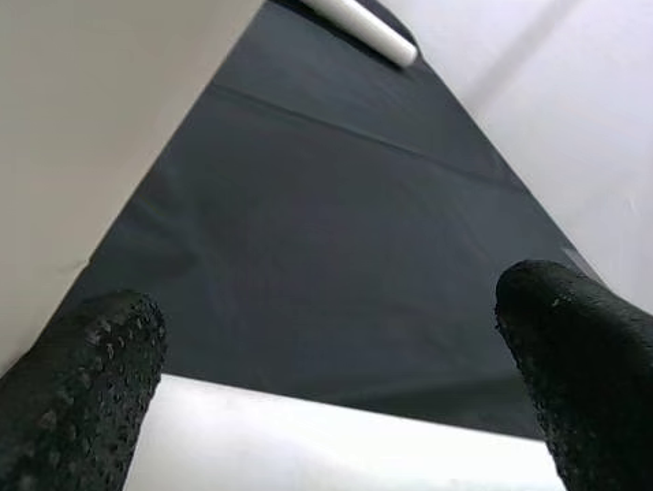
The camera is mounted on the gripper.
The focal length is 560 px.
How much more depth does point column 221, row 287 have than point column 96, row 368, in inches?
8.7 inches.
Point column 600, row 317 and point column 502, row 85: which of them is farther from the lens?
Point column 502, row 85.
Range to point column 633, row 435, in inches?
2.6 inches.
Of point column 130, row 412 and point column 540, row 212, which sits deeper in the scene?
Point column 540, row 212.
